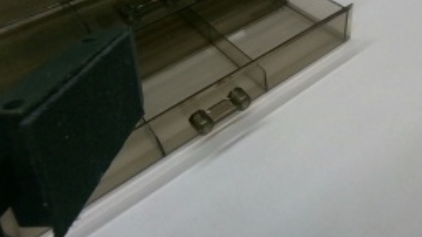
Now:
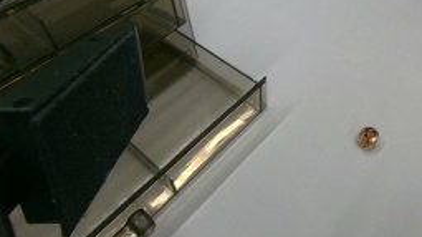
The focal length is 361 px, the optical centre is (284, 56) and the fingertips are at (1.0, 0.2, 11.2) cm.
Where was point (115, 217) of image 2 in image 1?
[215, 85]
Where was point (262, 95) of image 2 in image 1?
[347, 23]
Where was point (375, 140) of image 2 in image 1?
out of view
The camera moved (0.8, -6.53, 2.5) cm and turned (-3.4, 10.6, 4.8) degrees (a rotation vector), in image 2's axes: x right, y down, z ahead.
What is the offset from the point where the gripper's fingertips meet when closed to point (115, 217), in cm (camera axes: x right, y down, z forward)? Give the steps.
Same point in image 1: (215, 85)
Lens distortion: small
With the camera's turn undone = (215, 85) rotated by (3.4, -10.6, -4.8) degrees = (145, 73)
Parallax in y = 73 − 217 = -144 px
Pixels from centre = 73 − 56 = 17 px
Depth = (focal length × move down − pixels from centre × move ahead) / parallax = (361 × (-6.53) − 17 × 2.5) / (-144) = (-2357.33 − 42.5) / (-144) = -2399.83 / (-144) = 16.7 cm
Right of the camera = (x − centre x) × depth / focal length = (115 − 284) × 16.7 / 361 = -7.8 cm
Down from the camera = (y − centre y) × depth / focal length = (217 − 56) × 16.7 / 361 = 7.4 cm
Offset = (right, down, depth) − fingertips = (-7.8, 7.4, 16.7) − (1.0, 0.2, 11.2) = (-8.8, 7.2, 5.5) cm
Between the fingers? no
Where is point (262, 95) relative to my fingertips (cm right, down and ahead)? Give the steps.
Same point in image 1: (347, 23)
Lens distortion: small
With the camera's turn undone = (347, 23) rotated by (3.4, -10.6, -4.8) degrees = (276, -1)
Parallax in y = -1 − 95 = -96 px
Pixels from centre = -1 − 56 = -57 px
Depth = (focal length × move down − pixels from centre × move ahead) / parallax = (361 × (-6.53) − (-57) × 2.5) / (-96) = (-2357.33 − (-142.5)) / (-96) = -2214.83 / (-96) = 23.1 cm
Right of the camera = (x − centre x) × depth / focal length = (262 − 284) × 23.1 / 361 = -1.4 cm
Down from the camera = (y − centre y) × depth / focal length = (95 − 56) × 23.1 / 361 = 2.5 cm
Offset = (right, down, depth) − fingertips = (-1.4, 2.5, 23.1) − (1.0, 0.2, 11.2) = (-2.4, 2.3, 11.9) cm
Between the fingers? no
